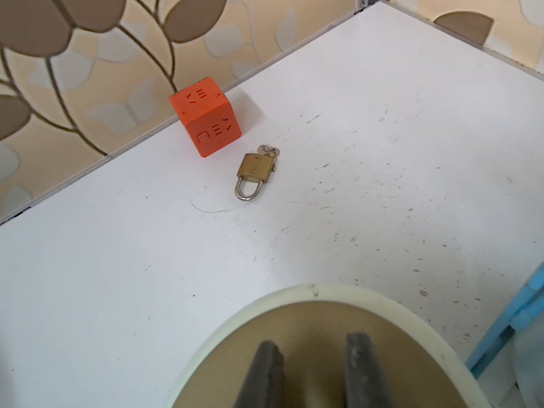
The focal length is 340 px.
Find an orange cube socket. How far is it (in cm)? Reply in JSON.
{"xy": [207, 119], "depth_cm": 40.8}
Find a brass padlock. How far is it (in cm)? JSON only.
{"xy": [254, 171], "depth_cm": 39.9}
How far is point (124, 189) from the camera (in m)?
0.414
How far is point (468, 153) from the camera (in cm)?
39.2
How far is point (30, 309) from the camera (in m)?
0.336
